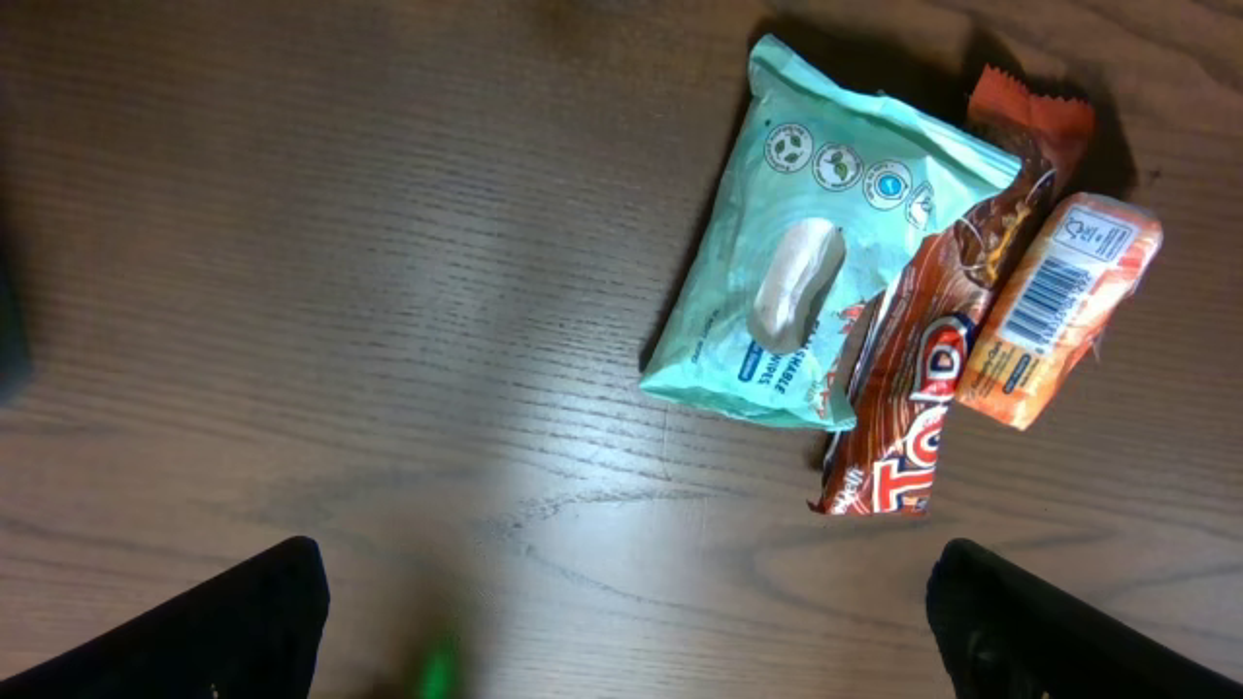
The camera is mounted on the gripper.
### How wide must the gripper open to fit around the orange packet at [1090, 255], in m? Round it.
roughly 0.03 metres

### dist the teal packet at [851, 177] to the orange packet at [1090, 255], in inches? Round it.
Roughly 3 inches in a straight line.

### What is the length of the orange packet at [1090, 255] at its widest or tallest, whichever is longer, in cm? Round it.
Roughly 8 centimetres.

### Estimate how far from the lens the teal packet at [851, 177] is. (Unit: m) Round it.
Maybe 0.18 metres.

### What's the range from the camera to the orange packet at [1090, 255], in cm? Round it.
The depth is 20 centimetres.

